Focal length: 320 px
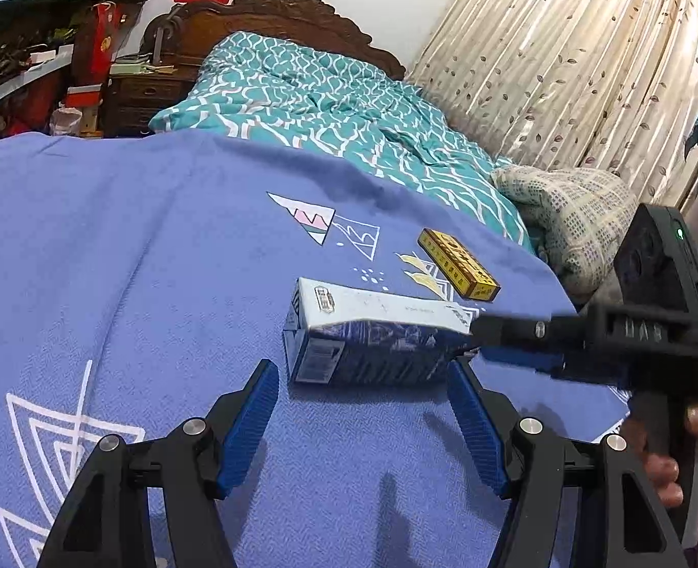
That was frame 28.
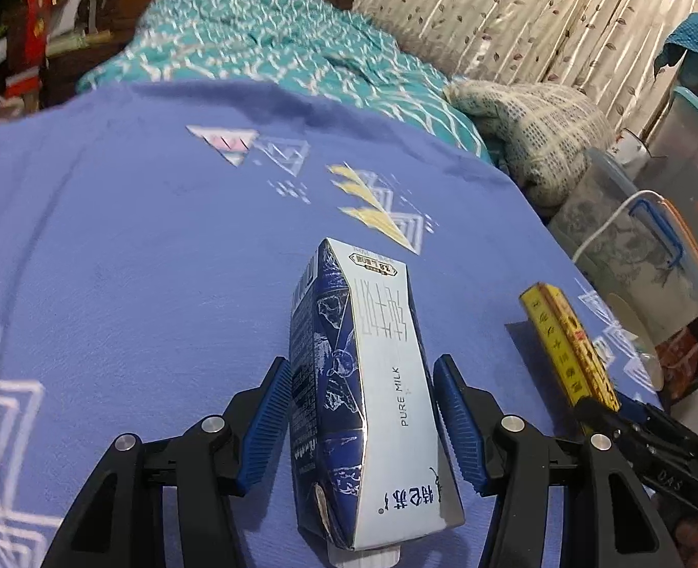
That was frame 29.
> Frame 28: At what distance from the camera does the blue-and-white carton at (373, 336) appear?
Somewhere near 6.5 inches.
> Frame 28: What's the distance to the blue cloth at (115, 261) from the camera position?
I'd estimate 7.0 inches.
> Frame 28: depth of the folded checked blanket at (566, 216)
Looks like 23.8 inches.
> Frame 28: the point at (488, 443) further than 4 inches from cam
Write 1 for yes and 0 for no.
0
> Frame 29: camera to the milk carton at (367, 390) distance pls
Depth: 3.8 inches.
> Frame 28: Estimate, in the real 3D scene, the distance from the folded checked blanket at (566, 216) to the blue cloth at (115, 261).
approx 32.2 inches
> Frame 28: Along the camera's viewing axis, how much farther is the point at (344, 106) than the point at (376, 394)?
It's 37.3 inches deeper.
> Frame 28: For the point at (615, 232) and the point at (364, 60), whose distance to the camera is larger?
The more distant is the point at (364, 60).
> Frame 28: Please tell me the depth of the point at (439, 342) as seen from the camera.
Estimated at 7.1 inches.
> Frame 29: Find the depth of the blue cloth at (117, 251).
I'd estimate 6.0 inches.
